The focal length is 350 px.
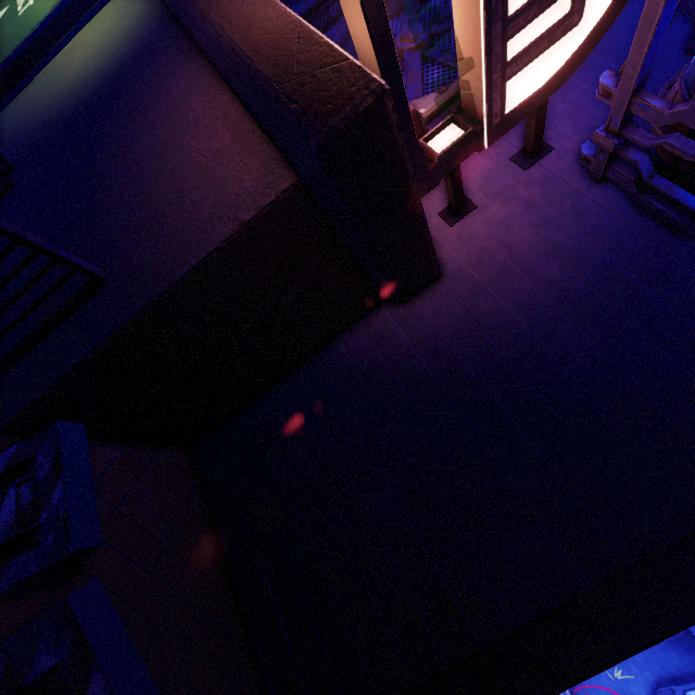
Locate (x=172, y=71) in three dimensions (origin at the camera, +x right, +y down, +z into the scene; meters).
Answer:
(-2.70, -4.26, 5.36)

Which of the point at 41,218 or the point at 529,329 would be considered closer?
the point at 529,329

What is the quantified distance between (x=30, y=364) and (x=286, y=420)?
358 centimetres

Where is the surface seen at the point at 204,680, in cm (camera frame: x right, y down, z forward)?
(-182, 425, 444)

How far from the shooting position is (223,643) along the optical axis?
4.94 meters

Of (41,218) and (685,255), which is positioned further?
(41,218)

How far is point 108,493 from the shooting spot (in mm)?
4883

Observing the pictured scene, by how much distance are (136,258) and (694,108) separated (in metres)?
6.38

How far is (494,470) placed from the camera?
4738 mm

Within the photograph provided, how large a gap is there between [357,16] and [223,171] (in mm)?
2030

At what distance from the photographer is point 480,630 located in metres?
4.28

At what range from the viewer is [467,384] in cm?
521

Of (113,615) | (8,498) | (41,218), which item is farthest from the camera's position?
(41,218)

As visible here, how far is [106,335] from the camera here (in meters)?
3.96

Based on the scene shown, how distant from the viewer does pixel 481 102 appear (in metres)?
4.39

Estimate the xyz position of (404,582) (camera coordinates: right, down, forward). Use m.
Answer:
(0.78, 3.21, 4.74)

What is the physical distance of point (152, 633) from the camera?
4.27 meters

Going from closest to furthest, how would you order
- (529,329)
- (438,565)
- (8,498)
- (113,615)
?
(113,615)
(8,498)
(438,565)
(529,329)

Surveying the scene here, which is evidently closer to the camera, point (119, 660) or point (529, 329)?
point (119, 660)

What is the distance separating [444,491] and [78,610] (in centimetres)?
417

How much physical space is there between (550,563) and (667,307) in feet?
11.8

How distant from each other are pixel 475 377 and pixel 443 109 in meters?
4.65

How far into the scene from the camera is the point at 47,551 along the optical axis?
338 cm
